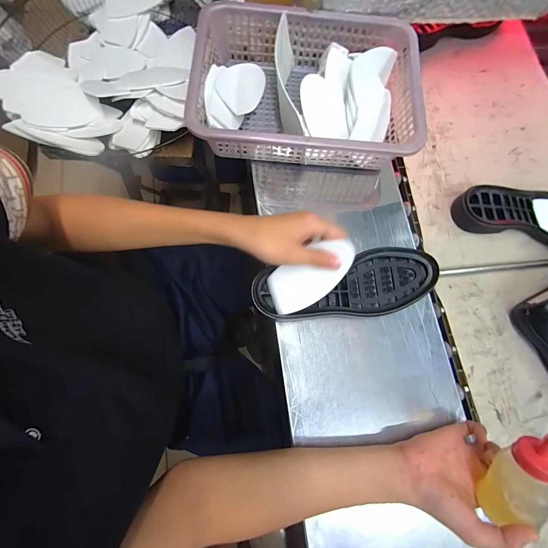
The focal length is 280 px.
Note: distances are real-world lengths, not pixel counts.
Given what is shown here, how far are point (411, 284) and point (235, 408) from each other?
35.8 centimetres

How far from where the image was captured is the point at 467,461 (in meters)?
0.33

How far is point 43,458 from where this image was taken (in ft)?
0.56

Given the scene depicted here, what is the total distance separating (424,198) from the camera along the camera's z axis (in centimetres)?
47.9

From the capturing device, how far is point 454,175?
1.618 ft

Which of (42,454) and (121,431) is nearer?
(42,454)

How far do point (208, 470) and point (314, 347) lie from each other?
0.602 feet

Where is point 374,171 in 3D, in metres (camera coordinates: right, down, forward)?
(0.164, -0.167, 0.459)

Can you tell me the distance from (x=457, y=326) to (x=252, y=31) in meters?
0.56

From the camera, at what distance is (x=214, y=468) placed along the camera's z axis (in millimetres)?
299

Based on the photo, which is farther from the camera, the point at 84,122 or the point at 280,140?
the point at 84,122

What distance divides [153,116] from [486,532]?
73.0 centimetres

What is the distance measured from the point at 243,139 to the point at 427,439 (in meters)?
0.43

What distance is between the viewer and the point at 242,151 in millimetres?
420

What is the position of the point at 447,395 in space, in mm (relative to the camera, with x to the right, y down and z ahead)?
(230, 161, 372)

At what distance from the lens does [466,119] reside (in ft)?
1.74

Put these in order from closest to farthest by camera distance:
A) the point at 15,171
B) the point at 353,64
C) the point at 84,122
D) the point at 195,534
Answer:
the point at 15,171 → the point at 195,534 → the point at 353,64 → the point at 84,122

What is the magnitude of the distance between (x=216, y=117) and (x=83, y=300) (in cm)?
30.9

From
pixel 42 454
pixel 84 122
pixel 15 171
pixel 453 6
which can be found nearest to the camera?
pixel 42 454

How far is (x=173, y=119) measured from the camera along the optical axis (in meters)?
0.50

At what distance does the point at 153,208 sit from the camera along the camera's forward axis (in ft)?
1.05

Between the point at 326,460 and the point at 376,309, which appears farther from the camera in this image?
the point at 376,309

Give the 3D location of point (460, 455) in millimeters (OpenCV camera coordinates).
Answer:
(221, 214, 332)
